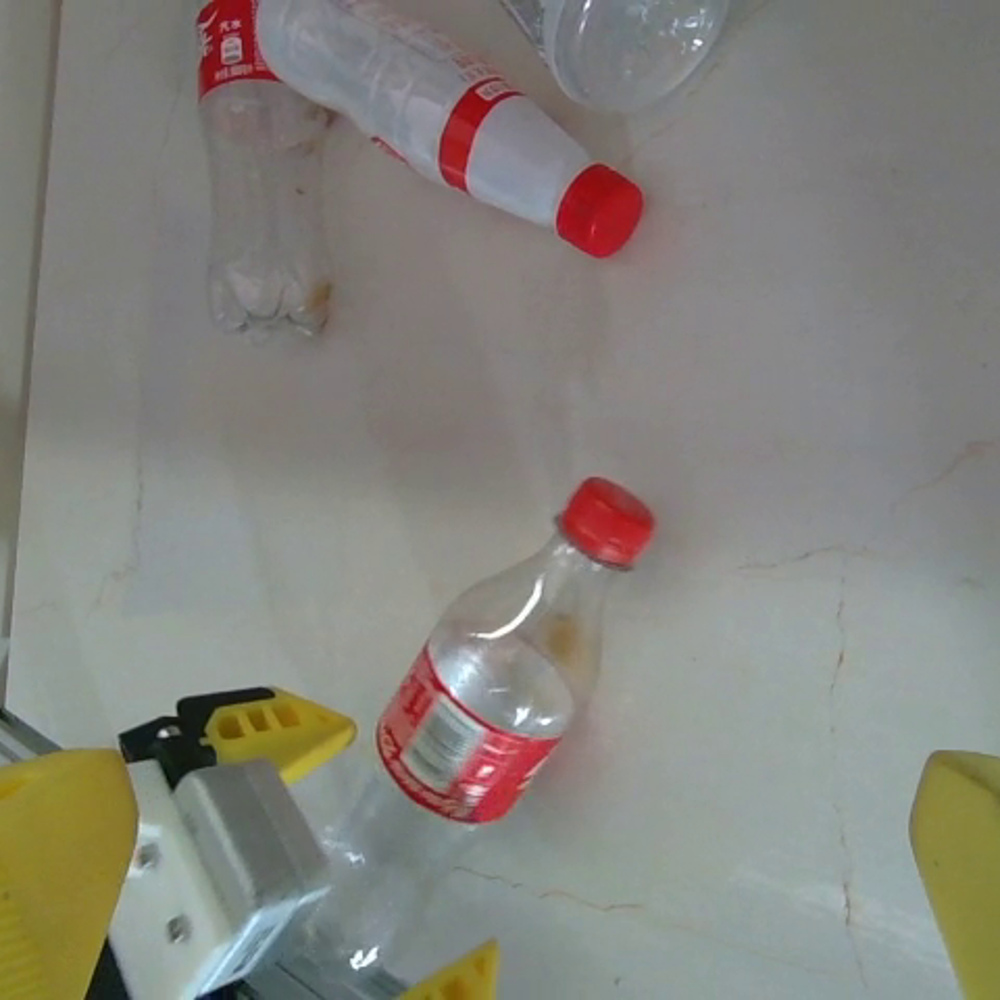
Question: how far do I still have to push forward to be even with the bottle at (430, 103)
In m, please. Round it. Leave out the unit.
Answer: 0.28

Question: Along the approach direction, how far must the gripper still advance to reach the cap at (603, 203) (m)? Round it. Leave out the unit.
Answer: 0.24

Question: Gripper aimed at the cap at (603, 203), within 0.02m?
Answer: no

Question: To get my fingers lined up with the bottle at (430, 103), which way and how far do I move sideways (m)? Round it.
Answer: left by 0.04

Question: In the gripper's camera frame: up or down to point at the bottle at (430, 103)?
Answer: up

